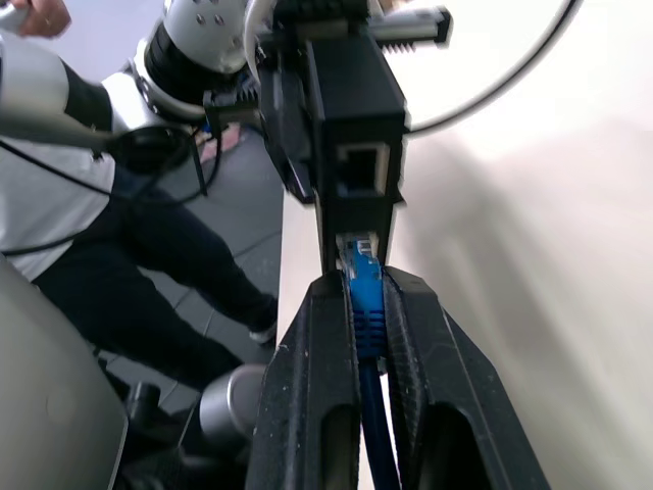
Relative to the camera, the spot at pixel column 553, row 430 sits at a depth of 16.2 centimeters.
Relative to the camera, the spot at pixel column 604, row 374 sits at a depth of 16.5 centimeters.
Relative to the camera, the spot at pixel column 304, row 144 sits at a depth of 11.3 centimeters.
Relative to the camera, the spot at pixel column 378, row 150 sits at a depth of 9.9 centimeters.
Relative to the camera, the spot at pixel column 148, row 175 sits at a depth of 32.1 centimeters.
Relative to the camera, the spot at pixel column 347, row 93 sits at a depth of 9.9 centimeters.
